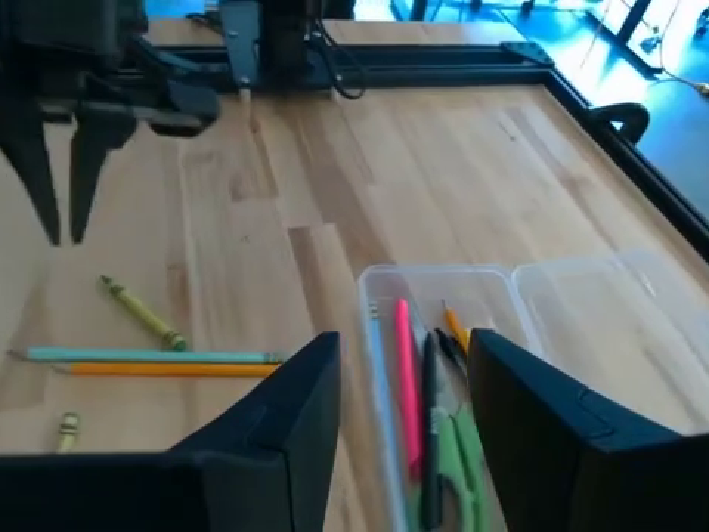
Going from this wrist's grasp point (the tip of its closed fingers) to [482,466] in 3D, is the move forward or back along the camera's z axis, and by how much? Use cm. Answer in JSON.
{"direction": "forward", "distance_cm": 20.2}

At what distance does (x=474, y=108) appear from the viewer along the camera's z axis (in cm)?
61.1

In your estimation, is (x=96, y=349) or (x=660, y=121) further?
(x=660, y=121)

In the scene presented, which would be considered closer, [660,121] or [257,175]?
[257,175]

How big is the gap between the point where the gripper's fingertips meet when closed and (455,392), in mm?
259

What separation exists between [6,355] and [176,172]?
0.213m

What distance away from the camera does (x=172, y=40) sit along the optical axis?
0.602 m

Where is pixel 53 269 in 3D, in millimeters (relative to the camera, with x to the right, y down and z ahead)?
(-233, 3, 371)

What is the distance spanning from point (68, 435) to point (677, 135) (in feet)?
9.241

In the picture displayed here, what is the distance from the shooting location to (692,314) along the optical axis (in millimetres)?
438

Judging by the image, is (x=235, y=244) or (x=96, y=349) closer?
(x=96, y=349)

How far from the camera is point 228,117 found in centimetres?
52.7

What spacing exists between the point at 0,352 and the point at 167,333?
4.27 inches

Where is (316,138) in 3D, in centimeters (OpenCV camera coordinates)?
(-4.1, -13.8, 52.4)

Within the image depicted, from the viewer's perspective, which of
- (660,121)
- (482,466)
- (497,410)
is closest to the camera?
(497,410)

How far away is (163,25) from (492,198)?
0.476 metres

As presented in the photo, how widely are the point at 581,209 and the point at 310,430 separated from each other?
0.512 m

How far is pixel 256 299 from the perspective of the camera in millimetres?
382

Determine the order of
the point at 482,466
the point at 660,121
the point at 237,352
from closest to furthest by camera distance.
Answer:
1. the point at 482,466
2. the point at 237,352
3. the point at 660,121

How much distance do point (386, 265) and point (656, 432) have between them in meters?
0.363

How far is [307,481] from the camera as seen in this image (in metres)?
0.070

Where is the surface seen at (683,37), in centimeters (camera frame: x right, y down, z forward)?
(213.9, -148.5, 311.9)

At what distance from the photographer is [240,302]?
377 mm

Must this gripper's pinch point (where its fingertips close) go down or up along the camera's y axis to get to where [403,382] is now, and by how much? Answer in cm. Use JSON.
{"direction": "down", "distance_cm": 6.5}

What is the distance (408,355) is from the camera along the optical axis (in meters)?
0.360

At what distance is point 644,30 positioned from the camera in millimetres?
3015

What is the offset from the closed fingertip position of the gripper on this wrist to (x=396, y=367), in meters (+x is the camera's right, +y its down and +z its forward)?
(0.021, 0.056, 0.251)
